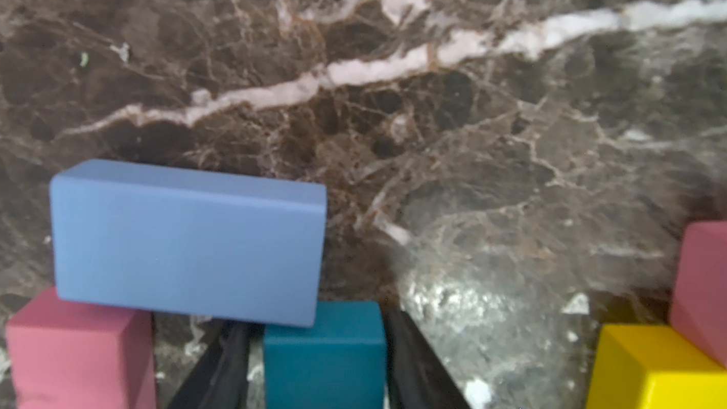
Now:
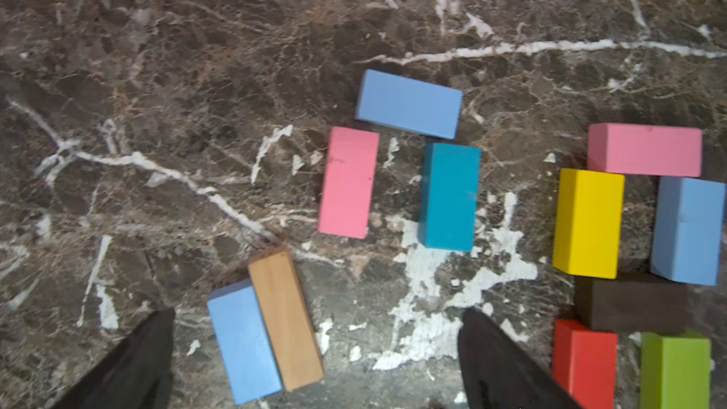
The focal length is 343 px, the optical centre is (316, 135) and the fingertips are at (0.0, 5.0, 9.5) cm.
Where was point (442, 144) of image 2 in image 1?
[290, 340]
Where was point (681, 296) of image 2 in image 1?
out of view
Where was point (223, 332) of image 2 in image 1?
out of view
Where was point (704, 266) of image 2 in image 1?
out of view
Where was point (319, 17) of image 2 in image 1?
out of view
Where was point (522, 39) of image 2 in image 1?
[515, 15]
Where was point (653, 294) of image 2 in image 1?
out of view
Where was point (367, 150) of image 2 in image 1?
[95, 374]
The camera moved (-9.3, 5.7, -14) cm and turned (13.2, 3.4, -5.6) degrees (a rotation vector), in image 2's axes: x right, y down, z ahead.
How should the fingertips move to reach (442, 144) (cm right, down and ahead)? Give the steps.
Match in image 1: (290, 340)
Lens distortion: small
With the camera's turn undone = (290, 340) rotated by (-13.2, -3.4, 5.6) degrees = (234, 464)
Parallax in y = 464 - 144 = 320 px
Pixels from centre = 464 - 135 = 329 px
Depth = (focal length * move down - pixels from centre * move ahead) / parallax = (343 * 5.7 - 329 * (-14)) / 320 = (1955.1 - (-4606)) / 320 = 6561.1 / 320 = 20.5 cm
Right of the camera = (x - centre x) * depth / focal length = (442 - 316) * 20.5 / 343 = 7.5 cm
Down from the camera = (y - centre y) * depth / focal length = (144 - 135) * 20.5 / 343 = 0.5 cm
Offset = (right, down, depth) - fingertips = (7.5, 0.5, 20.5) - (0.0, 5.0, 9.5) = (7.5, -4.5, 11.0) cm
Would the fingertips close on that exact spot? no
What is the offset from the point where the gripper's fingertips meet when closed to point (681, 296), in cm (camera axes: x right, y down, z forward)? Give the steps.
Match in image 1: out of view, so can't triangulate
Depth by eye ≈ 21.0 cm
Right of the camera ≈ 22.5 cm
Down from the camera ≈ 9.2 cm
Offset = (right, down, depth) - fingertips = (22.5, 9.2, 21.0) - (0.0, 5.0, 9.5) = (22.5, 4.2, 11.5) cm
Would the fingertips close on that exact spot? no
